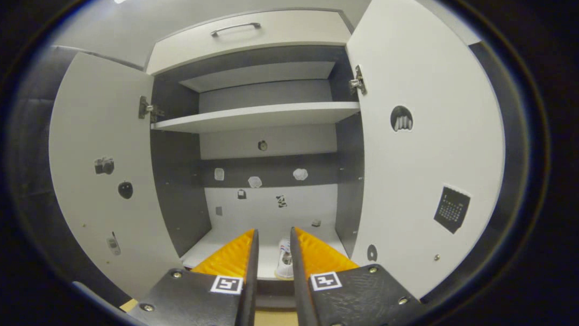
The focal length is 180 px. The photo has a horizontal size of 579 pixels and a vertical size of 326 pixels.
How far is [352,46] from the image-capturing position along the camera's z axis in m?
0.255

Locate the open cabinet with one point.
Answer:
(269,117)

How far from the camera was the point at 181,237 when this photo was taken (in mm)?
412

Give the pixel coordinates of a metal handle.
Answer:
(235,27)

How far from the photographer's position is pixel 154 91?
314 millimetres

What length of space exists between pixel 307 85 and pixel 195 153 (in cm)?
50.1

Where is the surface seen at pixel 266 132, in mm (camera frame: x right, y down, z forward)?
(-79, -122, 590)

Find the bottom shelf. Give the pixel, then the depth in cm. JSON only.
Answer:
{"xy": [204, 251], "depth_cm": 45.1}

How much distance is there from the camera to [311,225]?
2.025 feet

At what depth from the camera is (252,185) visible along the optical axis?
0.606 m

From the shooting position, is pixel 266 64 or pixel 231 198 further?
pixel 231 198

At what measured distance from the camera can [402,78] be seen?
0.500 feet

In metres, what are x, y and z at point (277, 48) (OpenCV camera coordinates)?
(-0.018, -0.289, 0.307)

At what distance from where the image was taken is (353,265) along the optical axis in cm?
8.3

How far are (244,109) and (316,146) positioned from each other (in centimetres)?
32.4

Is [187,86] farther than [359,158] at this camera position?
Yes

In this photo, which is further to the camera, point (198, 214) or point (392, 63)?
point (198, 214)

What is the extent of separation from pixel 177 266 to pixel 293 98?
2.452ft

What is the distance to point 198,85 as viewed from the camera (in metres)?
0.498

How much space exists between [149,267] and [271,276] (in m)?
0.314
